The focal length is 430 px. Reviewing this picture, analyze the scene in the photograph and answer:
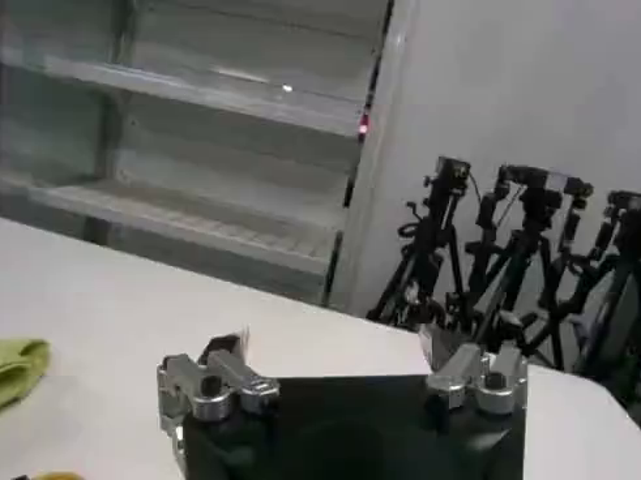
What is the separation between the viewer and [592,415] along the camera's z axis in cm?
52.7

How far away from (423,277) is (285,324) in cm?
59.7

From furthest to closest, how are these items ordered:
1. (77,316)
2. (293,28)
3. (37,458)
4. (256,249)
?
(293,28), (256,249), (77,316), (37,458)

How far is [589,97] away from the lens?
1.444 metres

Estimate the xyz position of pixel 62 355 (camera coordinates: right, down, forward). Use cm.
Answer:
(-25.6, 11.5, 42.9)

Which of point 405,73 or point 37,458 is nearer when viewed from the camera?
point 37,458

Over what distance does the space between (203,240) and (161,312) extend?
25.23 inches

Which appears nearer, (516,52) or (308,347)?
(308,347)

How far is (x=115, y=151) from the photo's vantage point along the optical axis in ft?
5.188

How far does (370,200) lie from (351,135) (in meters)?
0.491

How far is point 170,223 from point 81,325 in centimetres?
74.3

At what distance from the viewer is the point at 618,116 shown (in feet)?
4.729

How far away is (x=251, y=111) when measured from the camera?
1131 millimetres

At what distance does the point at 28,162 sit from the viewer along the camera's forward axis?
49.62 inches

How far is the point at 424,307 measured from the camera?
3.711 feet

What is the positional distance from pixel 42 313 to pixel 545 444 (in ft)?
1.884

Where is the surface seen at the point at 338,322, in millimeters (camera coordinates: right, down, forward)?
(27, 120, 627)

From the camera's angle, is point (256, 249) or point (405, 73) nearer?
point (256, 249)

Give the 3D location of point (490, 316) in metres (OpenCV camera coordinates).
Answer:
(0.472, 0.212, 1.187)

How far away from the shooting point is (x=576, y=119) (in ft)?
4.805

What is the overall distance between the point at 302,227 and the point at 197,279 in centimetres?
79.4

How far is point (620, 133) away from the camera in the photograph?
1.451m

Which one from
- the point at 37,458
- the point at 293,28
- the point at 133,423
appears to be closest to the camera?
the point at 37,458
